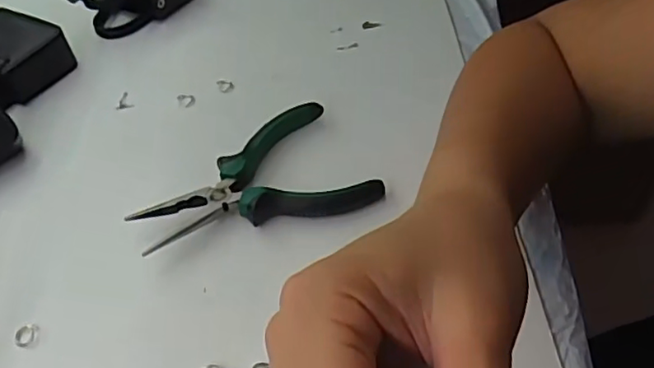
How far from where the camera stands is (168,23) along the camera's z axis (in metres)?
0.531

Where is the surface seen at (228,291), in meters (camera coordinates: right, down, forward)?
(-0.059, 0.064, 0.360)

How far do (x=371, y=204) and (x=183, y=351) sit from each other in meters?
0.147

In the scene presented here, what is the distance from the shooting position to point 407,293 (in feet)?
0.545

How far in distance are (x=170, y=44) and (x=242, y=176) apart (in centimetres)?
17.0

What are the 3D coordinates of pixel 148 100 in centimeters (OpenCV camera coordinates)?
(-13.8, -6.4, 47.1)

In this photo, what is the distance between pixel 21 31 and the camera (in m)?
0.481

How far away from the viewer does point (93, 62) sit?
1.640 ft

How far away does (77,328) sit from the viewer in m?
0.349

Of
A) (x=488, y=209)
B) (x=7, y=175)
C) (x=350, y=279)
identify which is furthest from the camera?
(x=7, y=175)

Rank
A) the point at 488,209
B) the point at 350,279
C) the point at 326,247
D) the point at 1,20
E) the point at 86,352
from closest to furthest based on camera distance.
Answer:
the point at 350,279
the point at 488,209
the point at 86,352
the point at 326,247
the point at 1,20

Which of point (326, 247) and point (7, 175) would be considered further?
point (7, 175)

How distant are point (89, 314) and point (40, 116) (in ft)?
0.600

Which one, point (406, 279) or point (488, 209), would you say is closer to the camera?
point (406, 279)

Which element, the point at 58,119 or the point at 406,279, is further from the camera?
the point at 58,119

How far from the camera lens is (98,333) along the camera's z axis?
1.136 feet

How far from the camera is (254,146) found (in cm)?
41.3

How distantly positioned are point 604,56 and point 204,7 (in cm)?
36.6

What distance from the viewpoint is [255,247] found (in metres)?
0.379

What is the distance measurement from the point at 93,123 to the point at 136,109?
32 millimetres

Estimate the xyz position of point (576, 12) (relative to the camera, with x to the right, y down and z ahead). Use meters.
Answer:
(0.146, -0.100, 0.343)

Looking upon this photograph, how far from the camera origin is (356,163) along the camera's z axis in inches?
17.66

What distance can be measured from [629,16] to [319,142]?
221mm
